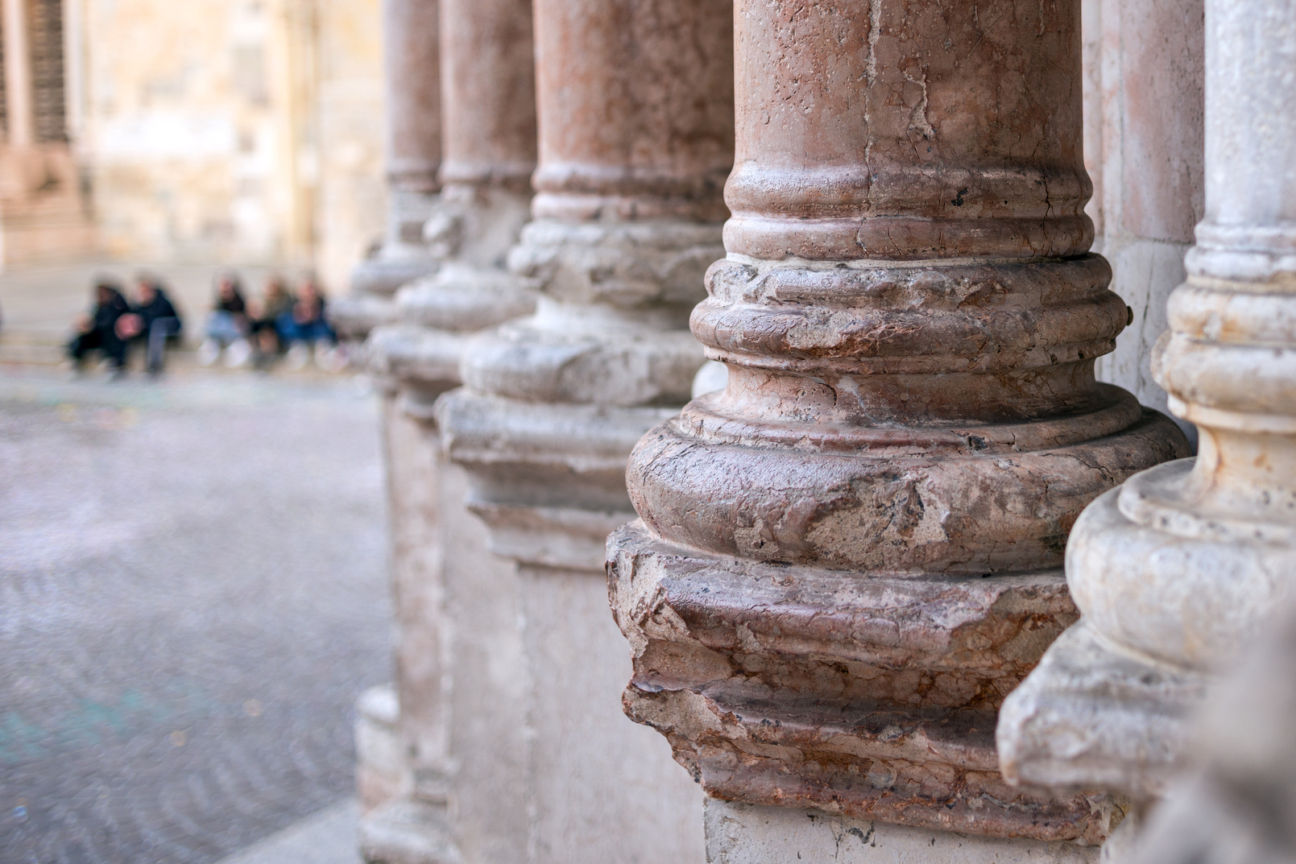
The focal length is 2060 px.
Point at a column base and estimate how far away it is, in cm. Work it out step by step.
Position in the image: (843, 685)
Edge pixels: (619, 621), (1121, 806)
Apparent size = sqrt((1121 - 619)^2 + (806 - 621)^2) = 535 px
True size: about 38.0 cm
Depth = focal length * true size / apparent size = 2060 * 38.0 / 535 = 146.3 cm
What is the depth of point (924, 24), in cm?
144.8
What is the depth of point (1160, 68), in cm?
157.7
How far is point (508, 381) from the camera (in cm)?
175.7
